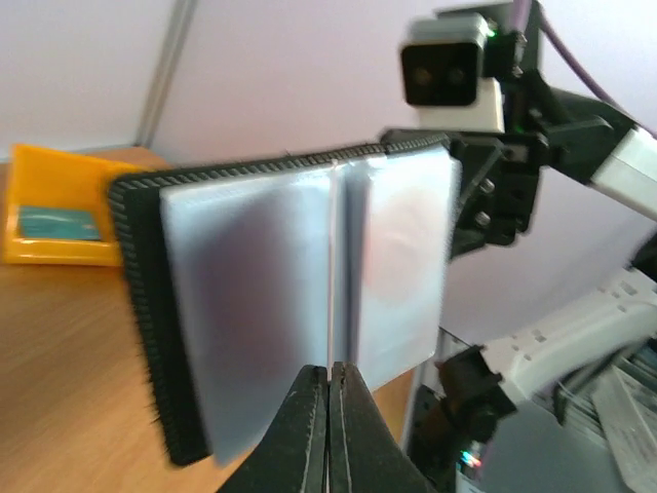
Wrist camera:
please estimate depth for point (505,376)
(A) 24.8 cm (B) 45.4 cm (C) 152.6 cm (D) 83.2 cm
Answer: B
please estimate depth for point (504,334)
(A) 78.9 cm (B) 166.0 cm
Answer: A
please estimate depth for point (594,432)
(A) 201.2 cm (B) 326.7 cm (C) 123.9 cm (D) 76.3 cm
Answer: D
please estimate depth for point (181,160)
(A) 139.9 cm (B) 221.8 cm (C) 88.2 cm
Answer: C
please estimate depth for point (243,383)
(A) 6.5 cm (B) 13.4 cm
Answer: B
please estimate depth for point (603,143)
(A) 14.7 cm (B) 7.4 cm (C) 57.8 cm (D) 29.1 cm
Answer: D
